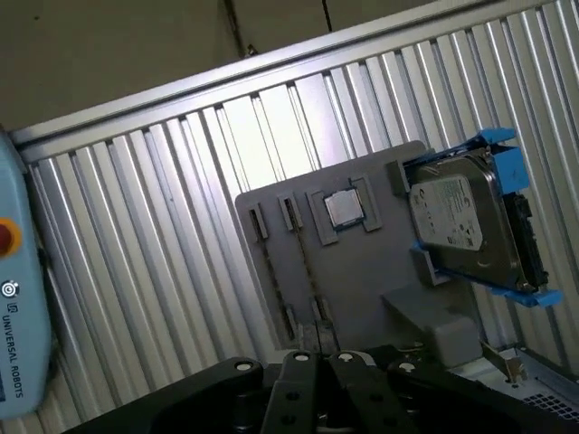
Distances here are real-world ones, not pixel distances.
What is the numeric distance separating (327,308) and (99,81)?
1080mm

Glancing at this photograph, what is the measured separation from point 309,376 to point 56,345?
0.381 meters

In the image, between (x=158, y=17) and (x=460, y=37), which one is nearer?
(x=460, y=37)

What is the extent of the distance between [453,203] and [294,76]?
8.08 inches

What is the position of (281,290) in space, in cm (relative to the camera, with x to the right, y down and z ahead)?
(-0.8, 7.2, 37.0)

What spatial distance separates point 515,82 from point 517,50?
35mm

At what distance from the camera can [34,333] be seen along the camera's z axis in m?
0.333

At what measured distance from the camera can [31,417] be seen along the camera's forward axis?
373 millimetres

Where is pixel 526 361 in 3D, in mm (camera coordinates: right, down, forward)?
(242, 144, 363)

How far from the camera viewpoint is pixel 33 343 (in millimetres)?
334

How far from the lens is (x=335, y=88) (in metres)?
0.372

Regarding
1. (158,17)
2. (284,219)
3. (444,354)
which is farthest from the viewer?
(158,17)

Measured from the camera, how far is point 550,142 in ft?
1.253

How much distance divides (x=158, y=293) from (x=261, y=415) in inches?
11.76

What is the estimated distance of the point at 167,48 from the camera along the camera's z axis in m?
1.065

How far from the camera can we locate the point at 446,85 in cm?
38.1

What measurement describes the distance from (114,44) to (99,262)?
95.9 centimetres

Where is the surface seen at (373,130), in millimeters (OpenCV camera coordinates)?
(87, -94, 374)

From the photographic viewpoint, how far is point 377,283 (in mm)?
373

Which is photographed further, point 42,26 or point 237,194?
point 42,26

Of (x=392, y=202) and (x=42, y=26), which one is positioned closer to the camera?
(x=392, y=202)

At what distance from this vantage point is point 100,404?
0.374 meters

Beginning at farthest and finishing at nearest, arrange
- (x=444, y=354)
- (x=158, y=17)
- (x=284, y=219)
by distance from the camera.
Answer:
1. (x=158, y=17)
2. (x=284, y=219)
3. (x=444, y=354)
